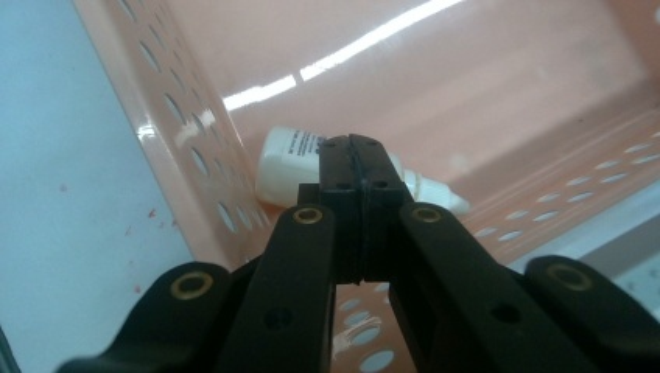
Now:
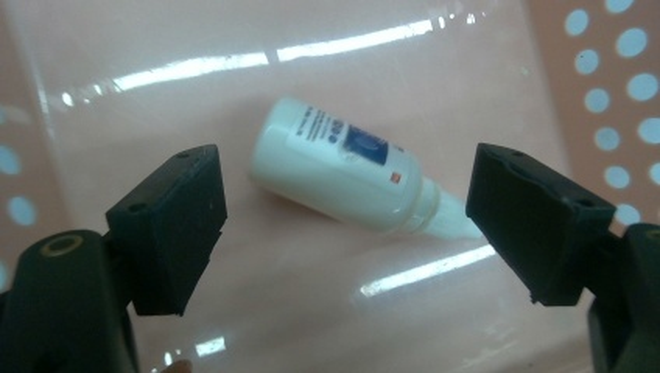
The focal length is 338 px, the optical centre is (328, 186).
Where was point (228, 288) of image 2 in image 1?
[312, 86]
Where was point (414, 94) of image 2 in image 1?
out of view
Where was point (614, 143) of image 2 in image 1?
out of view
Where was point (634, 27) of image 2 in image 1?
out of view
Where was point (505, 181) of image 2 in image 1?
on the gripper
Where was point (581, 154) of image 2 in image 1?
out of view
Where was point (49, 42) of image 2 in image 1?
out of view
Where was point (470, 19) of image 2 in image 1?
out of view
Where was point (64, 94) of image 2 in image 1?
out of view
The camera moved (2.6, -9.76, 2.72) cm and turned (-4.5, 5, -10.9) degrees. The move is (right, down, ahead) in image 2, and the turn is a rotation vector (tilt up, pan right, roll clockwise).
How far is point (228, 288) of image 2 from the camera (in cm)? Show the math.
Match in image 1: (312, 86)
Lens distortion: small
Without the rotation = (312, 86) rotated by (4.5, -5, 10.9) degrees = (304, 52)
Disparity in y = 52 − 288 = -236 px
Pixels from centre = 52 − 186 = -134 px
Depth = (focal length × move down − pixels from centre × move ahead) ÷ disparity = (338 × (-9.76) − (-134) × 2.72) ÷ (-236) = (-3298.88 − (-364.48)) ÷ (-236) = -2934.4 ÷ (-236) = 12.4 cm
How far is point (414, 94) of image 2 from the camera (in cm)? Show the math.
Match in image 1: out of view, so can't triangulate
Estimated depth ≈ 13.6 cm
